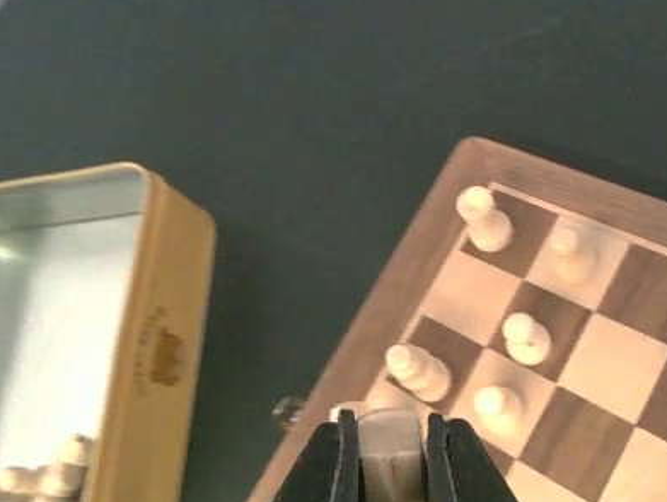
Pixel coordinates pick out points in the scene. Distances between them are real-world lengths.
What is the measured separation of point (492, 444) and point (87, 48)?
395 mm

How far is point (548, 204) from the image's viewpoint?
26.7 centimetres

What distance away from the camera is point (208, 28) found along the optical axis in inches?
17.06

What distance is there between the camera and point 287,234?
1.136 ft

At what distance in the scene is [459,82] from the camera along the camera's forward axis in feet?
1.10

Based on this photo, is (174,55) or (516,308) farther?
(174,55)

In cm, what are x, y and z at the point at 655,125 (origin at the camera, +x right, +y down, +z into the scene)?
(14.3, -5.6, 28.5)

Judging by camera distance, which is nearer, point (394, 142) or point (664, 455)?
point (664, 455)

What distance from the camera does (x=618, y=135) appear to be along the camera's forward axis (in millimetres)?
291

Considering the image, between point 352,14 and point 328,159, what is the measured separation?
0.10 metres

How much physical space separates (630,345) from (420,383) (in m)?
0.08

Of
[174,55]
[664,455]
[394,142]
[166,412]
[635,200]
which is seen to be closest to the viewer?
[664,455]

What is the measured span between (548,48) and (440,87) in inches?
2.23

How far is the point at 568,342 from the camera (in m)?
0.24

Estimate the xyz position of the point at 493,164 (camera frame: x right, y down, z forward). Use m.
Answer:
(0.069, -0.037, 0.284)

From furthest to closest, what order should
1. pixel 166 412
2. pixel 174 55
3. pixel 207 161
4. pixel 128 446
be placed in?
pixel 174 55 > pixel 207 161 > pixel 166 412 > pixel 128 446

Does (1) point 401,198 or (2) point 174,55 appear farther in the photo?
(2) point 174,55

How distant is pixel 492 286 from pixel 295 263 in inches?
4.31

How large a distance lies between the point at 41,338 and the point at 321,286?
17.3 centimetres

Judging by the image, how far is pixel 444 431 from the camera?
85 mm

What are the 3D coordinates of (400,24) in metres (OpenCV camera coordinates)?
(0.037, -0.127, 0.368)

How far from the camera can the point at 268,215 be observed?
35.5 centimetres

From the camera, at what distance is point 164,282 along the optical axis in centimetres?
32.2
